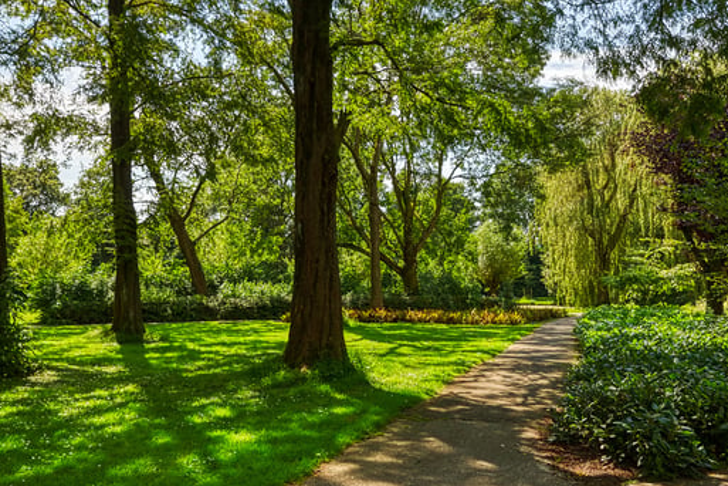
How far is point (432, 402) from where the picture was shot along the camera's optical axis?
7255mm

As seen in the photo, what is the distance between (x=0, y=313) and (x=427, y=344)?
9.60 metres

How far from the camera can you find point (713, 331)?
894cm

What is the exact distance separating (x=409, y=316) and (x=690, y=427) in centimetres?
1800

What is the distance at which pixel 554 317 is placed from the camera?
990 inches

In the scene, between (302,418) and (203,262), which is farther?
(203,262)

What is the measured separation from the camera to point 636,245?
75.5ft

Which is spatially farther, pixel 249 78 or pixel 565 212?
pixel 565 212

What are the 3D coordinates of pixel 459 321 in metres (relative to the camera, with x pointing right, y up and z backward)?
(4.08, -3.38, -21.61)

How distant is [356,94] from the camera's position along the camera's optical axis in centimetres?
1311

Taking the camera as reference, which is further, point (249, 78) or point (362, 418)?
point (249, 78)

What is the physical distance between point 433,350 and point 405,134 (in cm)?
604

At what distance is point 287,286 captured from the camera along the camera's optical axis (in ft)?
90.2

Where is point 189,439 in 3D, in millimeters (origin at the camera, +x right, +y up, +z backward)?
(-1821, -2062, -5349)

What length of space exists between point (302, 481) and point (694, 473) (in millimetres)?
3336

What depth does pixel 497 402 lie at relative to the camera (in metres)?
7.18

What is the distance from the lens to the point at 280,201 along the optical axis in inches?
1023

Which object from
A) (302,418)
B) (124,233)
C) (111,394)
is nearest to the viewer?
(302,418)

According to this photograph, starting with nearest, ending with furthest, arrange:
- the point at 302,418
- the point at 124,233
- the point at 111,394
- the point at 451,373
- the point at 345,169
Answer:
the point at 302,418 < the point at 111,394 < the point at 451,373 < the point at 124,233 < the point at 345,169

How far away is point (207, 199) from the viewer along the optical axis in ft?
86.4

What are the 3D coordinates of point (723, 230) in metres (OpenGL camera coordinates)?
(5.78, 0.19, -8.03)

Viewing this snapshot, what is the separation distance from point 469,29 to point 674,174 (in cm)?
685

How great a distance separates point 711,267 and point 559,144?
5245 millimetres
